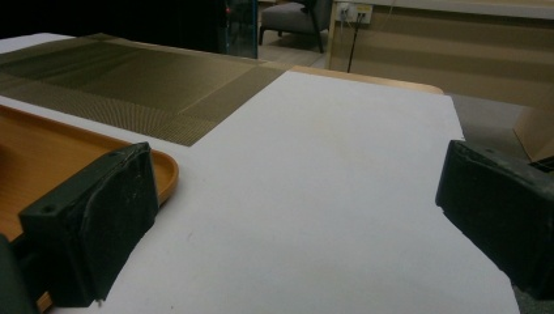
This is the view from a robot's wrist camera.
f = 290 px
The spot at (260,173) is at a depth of 22.8 centimetres.
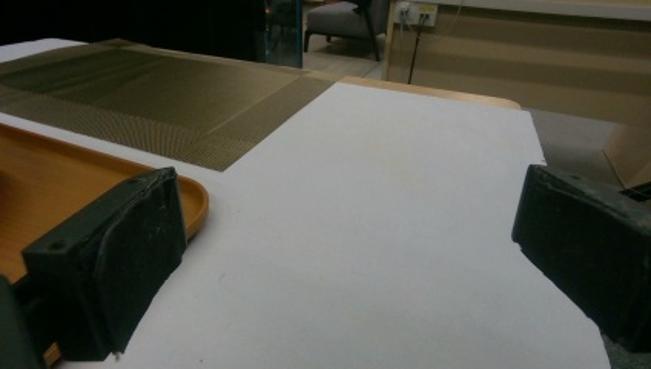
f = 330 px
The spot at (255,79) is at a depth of 45.1 centimetres.
